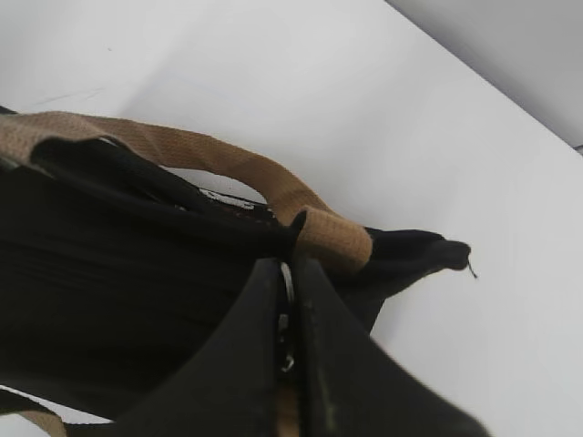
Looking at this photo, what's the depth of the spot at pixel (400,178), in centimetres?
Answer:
34.1 centimetres
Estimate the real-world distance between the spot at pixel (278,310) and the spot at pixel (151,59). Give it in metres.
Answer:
0.291 metres
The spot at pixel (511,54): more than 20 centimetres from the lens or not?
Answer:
Yes
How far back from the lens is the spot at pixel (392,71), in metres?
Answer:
0.353 metres
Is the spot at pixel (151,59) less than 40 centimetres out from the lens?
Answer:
Yes
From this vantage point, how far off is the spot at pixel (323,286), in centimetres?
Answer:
10.0 centimetres
